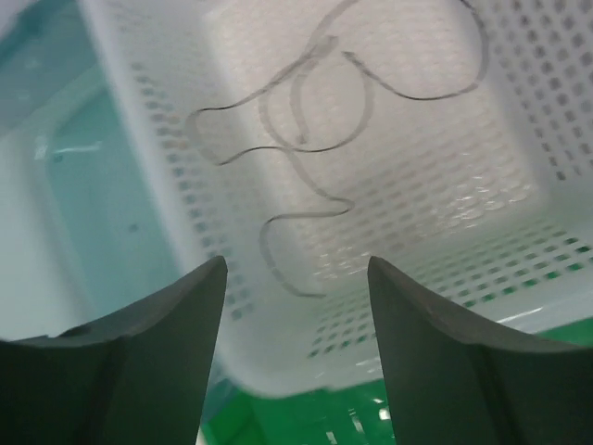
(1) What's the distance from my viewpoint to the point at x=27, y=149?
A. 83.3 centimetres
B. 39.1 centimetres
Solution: B
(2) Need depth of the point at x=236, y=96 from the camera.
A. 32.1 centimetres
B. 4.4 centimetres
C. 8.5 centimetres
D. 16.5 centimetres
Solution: A
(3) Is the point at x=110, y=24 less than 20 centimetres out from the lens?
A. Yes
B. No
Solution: B
